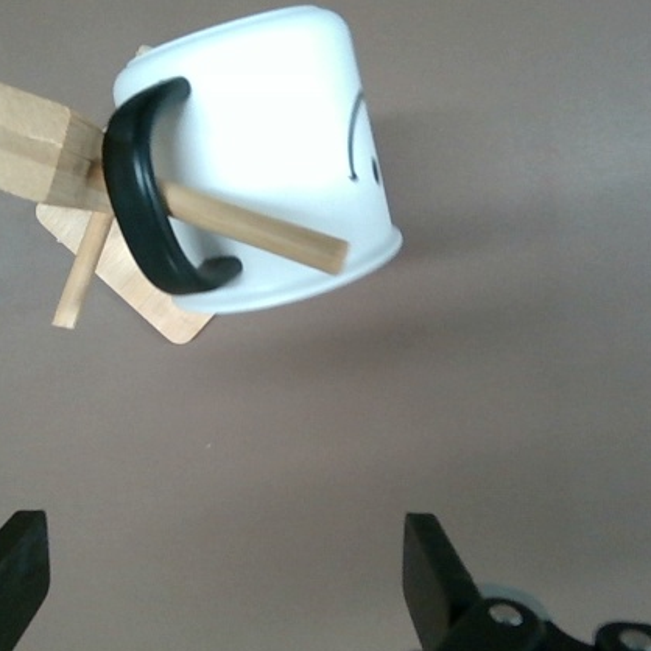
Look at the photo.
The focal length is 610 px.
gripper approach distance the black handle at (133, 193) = 0.7cm
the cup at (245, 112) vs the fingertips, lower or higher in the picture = higher
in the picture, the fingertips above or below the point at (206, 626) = above
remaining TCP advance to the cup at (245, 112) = 2.9cm
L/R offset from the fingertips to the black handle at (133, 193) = left: 2.5cm
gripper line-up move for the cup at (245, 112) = right: 0.4cm, up: 12.2cm
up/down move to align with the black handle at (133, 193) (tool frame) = up: 9.5cm
